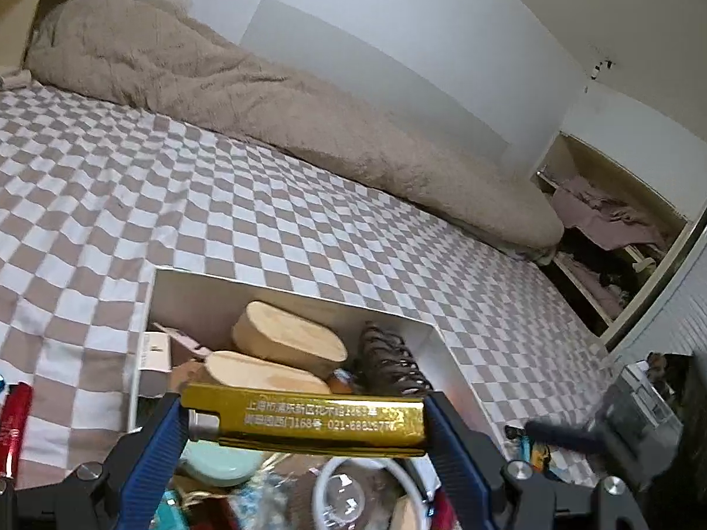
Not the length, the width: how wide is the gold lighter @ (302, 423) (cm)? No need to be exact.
2 cm
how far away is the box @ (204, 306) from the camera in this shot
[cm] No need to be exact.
26 cm
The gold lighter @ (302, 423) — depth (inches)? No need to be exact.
4 in
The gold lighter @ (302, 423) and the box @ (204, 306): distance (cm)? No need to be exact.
17 cm
